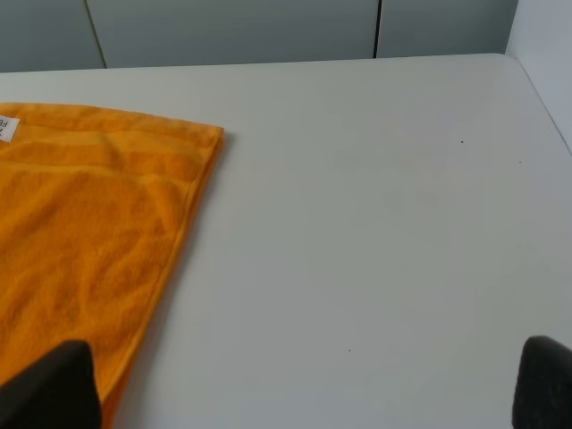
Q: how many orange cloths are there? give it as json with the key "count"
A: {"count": 1}
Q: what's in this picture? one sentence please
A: an orange cloth lies on the left side of a plain, light-colored table, with dark gripper tips poking in at the bottom corners.
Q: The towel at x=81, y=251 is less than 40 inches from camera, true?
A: Yes
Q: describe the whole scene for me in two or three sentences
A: a smooth whitish-grey tabletop fills most of the view, and most of it is empty. an orange cloth with a small white tag is spread out on the left, partly out of frame. grey panels run along the back, and two black gripper tips show at the bottom corners.
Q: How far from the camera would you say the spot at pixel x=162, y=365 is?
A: 15.5 inches
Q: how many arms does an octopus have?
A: eight arms
